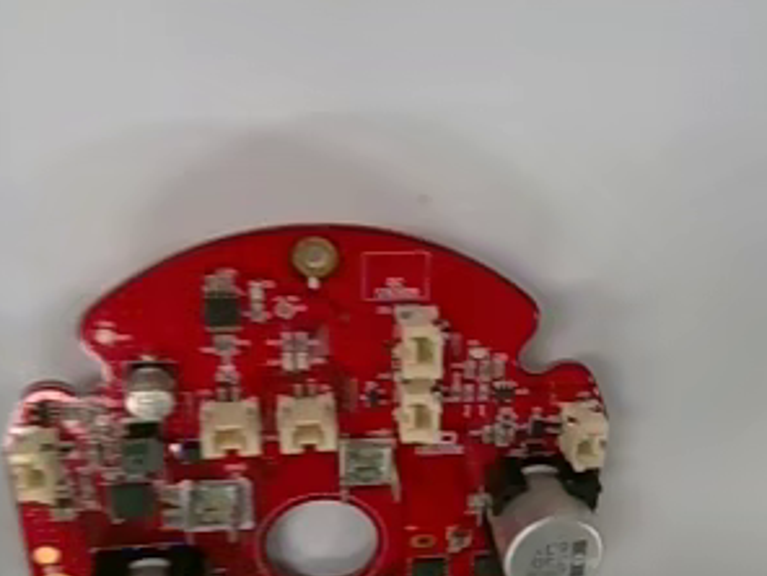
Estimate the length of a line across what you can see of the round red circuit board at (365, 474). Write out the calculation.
True size ≈ 8.9 cm
Opposite edges: (7, 433), (599, 502)
Size in the image = sqrt((599 - 7)^2 + (502 - 433)^2) = 596 px
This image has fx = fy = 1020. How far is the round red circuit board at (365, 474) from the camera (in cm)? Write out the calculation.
Distance from the camera = focal length * true size / size in the image = 1020 * 8.9 / 596 = 15.2 cm
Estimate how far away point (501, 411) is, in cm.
15.9
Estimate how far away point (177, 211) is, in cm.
15.1
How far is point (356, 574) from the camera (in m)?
0.173
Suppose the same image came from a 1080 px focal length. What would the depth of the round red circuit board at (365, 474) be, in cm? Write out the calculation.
Distance from the camera = focal length * true size / size in the image = 1080 * 8.9 / 596 = 16.1 cm
